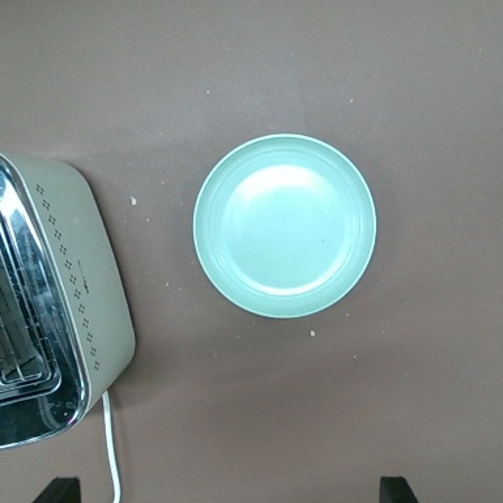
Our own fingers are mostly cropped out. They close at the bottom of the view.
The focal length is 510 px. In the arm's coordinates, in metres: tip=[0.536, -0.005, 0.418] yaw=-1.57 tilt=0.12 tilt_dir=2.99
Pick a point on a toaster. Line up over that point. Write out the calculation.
Toaster: at (12, 225)
Spot straight below the gripper: (261, 276)
Gap right in the picture ≈ -0.189 m
Gap up in the picture ≈ 0.071 m
Picture right, in the arm's axes = (cos(yaw), sin(yaw)) = (cos(-1.57), sin(-1.57)) = (0.001, -1.000)
Picture up, in the arm's axes = (-sin(yaw), cos(yaw)) = (1.000, 0.001)
Move = gap right × picture right + gap up × picture up = -0.189 × (0.001, -1.000) + 0.071 × (1.000, 0.001) = (0.071, 0.189) m
Goal = tip + move = (0.536, -0.005) + (0.071, 0.189) = (0.607, 0.184) m
Distance to move = √(0.071² + 0.189²) = 0.202 m
Already lined up (within 0.02 m)? 0.202 ≥ 0.02, so no
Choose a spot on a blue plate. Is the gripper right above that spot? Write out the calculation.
Blue plate: at (284, 216)
Spot straight below the gripper: (261, 276)
Gap right in the picture ≈ 0.026 m
Gap up in the picture ≈ 0.066 m
Picture right, in the arm's axes = (cos(yaw), sin(yaw)) = (cos(-1.57), sin(-1.57)) = (0.001, -1.000)
Picture up, in the arm's axes = (-sin(yaw), cos(yaw)) = (1.000, 0.001)
Move = gap right × picture right + gap up × picture up = 0.026 × (0.001, -1.000) + 0.066 × (1.000, 0.001) = (0.066, -0.026) m
Goal = tip + move = (0.536, -0.005) + (0.066, -0.026) = (0.602, -0.031) m
Distance to move = √(0.066² + (-0.026)²) = 0.071 m
Lined up (within 0.02 m)? 0.071 ≥ 0.02, so no
